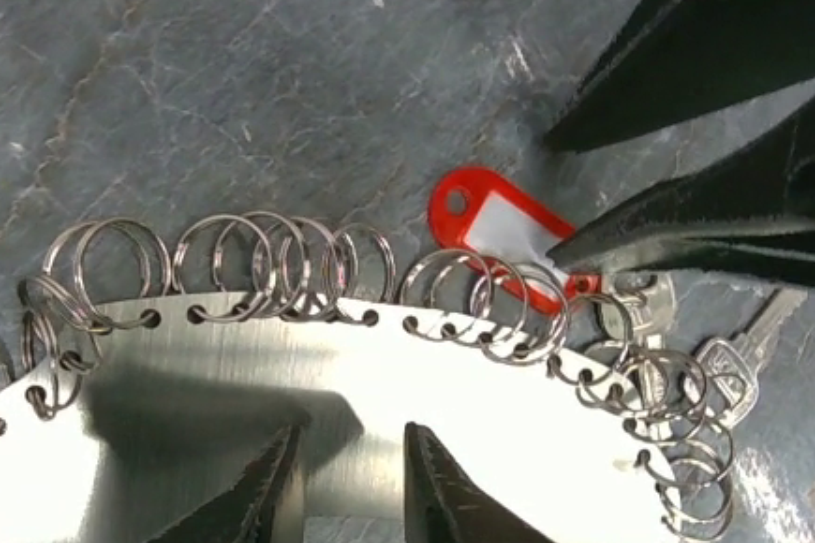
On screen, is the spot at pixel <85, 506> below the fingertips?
yes
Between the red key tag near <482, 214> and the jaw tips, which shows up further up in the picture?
the red key tag near <482, 214>
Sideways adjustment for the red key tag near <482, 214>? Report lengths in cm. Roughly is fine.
right by 3
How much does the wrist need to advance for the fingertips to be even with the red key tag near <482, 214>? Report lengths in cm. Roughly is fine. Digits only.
6
